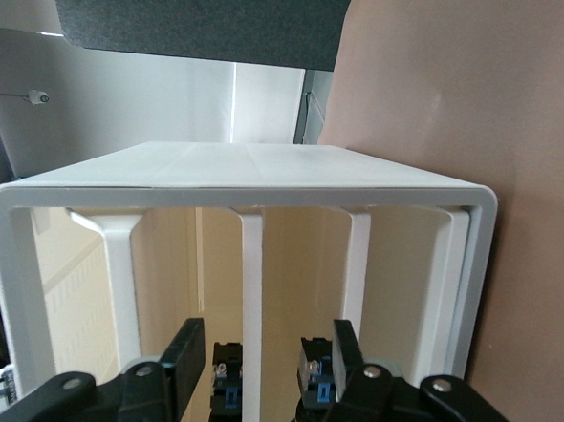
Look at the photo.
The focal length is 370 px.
Query: Tell me the distance from the camera to the point at <329, 298>.
Result: It's 27.1 cm away.
Query: How far off is the point at <517, 195> from whoever took this picture?
Result: About 22.4 cm.
Query: Which one is less deep in the scene, the point at <336, 141> or the point at <550, 23>?
Result: Going with the point at <550, 23>.
Query: How far does the point at <550, 23> sit from the point at <517, 195>?
Result: It's about 9.9 cm.
Query: Depth ordering question: the point at <540, 192> in front of the point at <472, 168> relative to the camera? Answer yes or no.
Result: Yes.
Query: what is distance of the point at <83, 203> to the camera
Result: 19.4 cm from the camera.
Query: Find the real distance, not the image one, between the point at <83, 203> and the point at <540, 192>.
Result: Roughly 25.2 cm.
